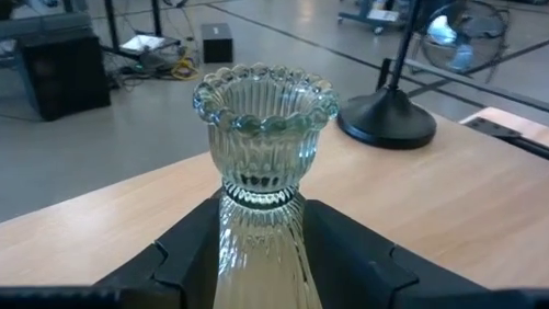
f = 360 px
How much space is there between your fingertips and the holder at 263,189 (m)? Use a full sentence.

From the end effector fingertips to the holder at 263,189 it is 0.015 metres.

